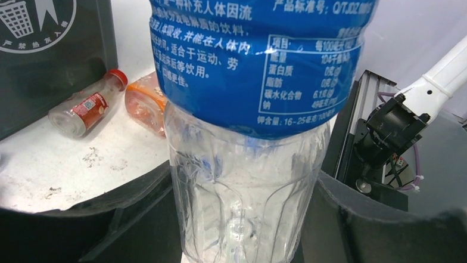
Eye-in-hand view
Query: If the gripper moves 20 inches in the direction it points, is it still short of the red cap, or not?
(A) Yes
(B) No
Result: (B)
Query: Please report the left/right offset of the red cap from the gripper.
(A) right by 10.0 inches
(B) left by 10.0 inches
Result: (B)
